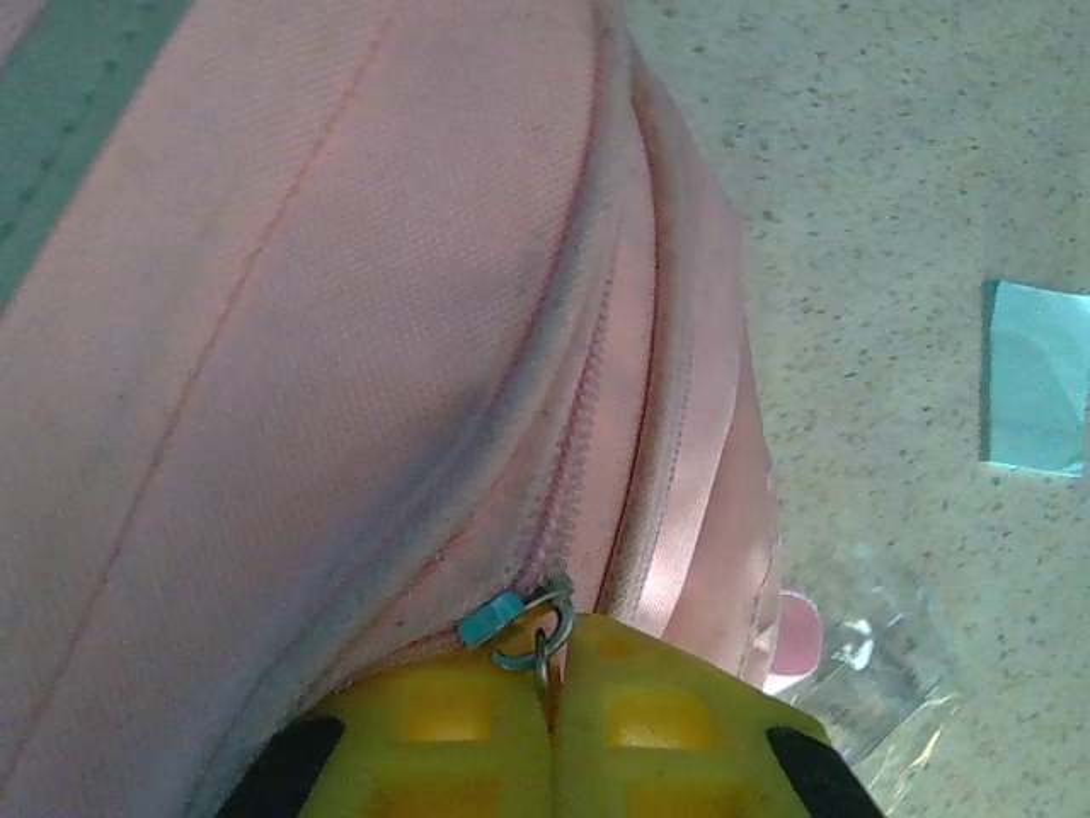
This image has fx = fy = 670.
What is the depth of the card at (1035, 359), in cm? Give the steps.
Real size ≈ 7.8 cm
Edges: (1035, 288), (1035, 474)
Apparent size = 474 − 288 = 186 px
Depth = focal length × real size ÷ apparent size = 670 × 7.8 ÷ 186 = 28.1 cm
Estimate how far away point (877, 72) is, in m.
0.272
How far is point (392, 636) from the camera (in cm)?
6.7
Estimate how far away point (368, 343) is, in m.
0.070
